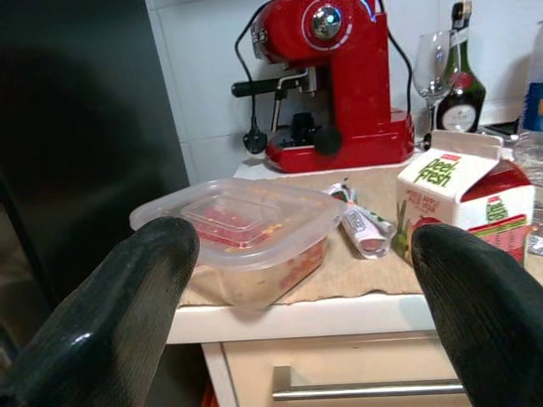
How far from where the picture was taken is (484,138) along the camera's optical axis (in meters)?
0.231

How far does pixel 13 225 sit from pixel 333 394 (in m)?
0.327

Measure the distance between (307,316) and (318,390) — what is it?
0.248 ft

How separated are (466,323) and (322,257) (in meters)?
0.239

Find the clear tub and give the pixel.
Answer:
(246,236)

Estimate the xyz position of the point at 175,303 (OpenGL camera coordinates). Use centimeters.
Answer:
(-2.5, -2.5, -8.9)

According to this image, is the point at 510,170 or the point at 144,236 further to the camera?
the point at 510,170

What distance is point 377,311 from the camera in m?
0.272

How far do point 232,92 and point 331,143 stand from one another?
241 mm

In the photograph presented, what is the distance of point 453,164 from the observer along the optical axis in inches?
9.87

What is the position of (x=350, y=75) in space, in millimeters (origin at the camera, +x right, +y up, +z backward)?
(124, 212, -556)

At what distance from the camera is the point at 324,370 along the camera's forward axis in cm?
31.9

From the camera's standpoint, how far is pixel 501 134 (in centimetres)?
61.4

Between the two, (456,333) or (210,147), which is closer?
(456,333)

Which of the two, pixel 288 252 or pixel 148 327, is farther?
pixel 288 252

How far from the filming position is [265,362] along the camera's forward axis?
321 mm

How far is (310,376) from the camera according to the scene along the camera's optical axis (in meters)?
0.323

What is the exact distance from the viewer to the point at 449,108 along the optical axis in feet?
2.074
